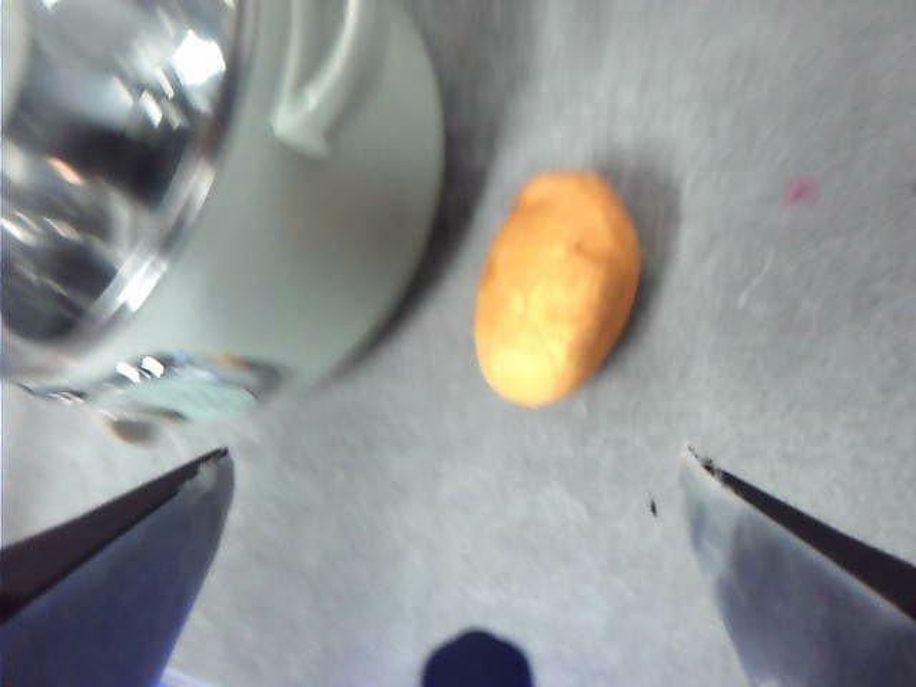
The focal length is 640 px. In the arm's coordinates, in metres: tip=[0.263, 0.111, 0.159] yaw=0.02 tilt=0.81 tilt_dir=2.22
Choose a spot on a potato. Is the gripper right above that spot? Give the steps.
Potato: at (557, 285)
Spot straight below the gripper: (663, 490)
Gap right in the picture ≈ -0.017 m
Gap up in the picture ≈ 0.070 m
Picture right, in the arm's axes = (cos(yaw), sin(yaw)) = (cos(0.02), sin(0.02)) = (1.000, 0.020)
Picture up, in the arm's axes = (-sin(yaw), cos(yaw)) = (-0.020, 1.000)
Move = gap right * picture right + gap up * picture up = -0.017 * (1.000, 0.020) + 0.070 * (-0.020, 1.000) = (-0.018, 0.070) m
New position = tip + move = (0.263, 0.111) + (-0.018, 0.070) = (0.245, 0.181) m
Distance to move = sqrt((-0.018)^2 + 0.070^2) = 0.072 m
Lined up (within 0.02 m)? 0.072 >= 0.02, so no
